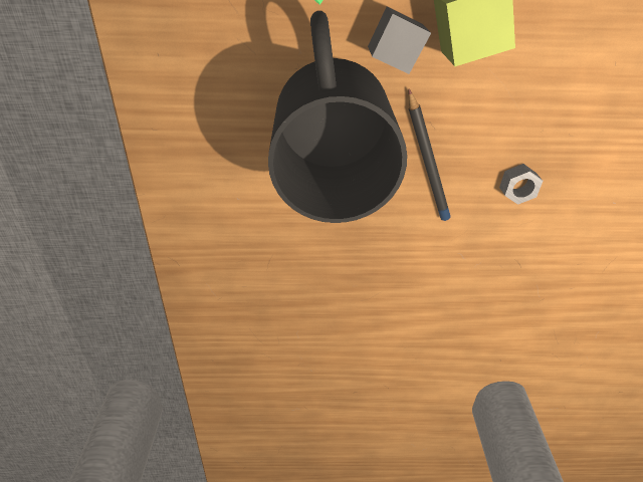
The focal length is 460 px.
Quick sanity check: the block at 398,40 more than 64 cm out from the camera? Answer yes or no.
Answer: no
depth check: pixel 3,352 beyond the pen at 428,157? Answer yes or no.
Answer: yes
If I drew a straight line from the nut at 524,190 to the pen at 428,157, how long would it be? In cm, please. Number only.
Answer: 8.8
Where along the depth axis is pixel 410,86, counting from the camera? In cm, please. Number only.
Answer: 32.2
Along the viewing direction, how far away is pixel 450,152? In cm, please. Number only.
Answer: 35.3
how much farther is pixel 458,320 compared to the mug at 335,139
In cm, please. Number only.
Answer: 12.2
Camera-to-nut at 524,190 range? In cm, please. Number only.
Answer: 36.7
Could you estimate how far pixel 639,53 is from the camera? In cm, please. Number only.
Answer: 31.2
